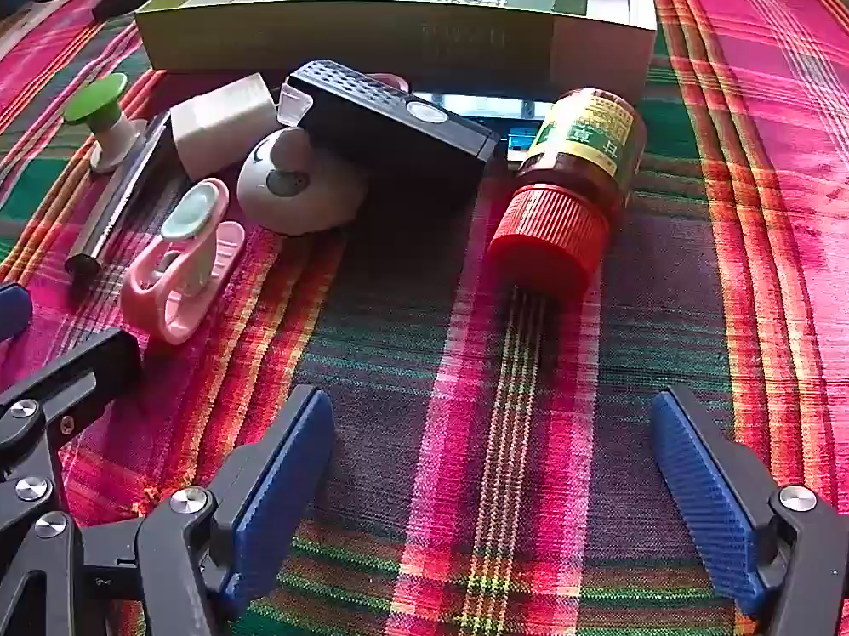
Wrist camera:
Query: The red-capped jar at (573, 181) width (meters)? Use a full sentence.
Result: To grasp the red-capped jar at (573, 181), the gripper must open about 0.029 m.
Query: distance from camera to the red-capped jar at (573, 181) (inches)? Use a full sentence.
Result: In this image, the depth of the red-capped jar at (573, 181) is roughly 5.1 in.
